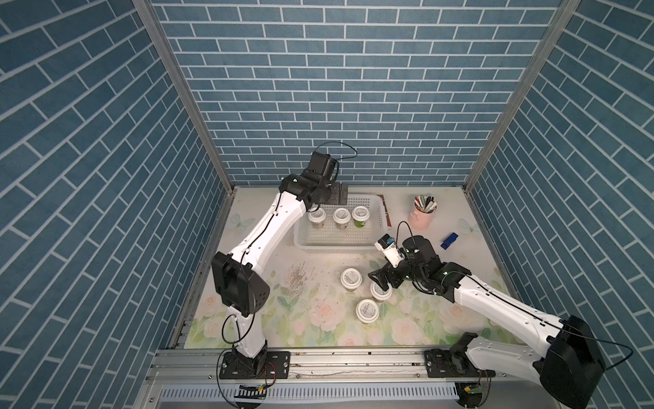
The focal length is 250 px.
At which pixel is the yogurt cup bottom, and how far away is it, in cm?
(367, 310), 79.3 cm
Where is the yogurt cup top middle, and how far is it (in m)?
(350, 279), 0.863 m
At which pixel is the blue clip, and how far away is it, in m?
(453, 236), 1.035 m
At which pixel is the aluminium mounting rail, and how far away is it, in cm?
(310, 367), 75.7 cm
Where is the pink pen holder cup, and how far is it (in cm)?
(420, 218), 101.4 cm
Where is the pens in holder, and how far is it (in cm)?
(426, 204), 103.9 cm
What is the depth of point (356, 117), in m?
0.985
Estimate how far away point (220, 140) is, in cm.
106.9
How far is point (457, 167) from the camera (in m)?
1.191
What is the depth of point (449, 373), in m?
0.734
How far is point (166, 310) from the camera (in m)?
0.813
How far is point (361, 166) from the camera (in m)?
1.176
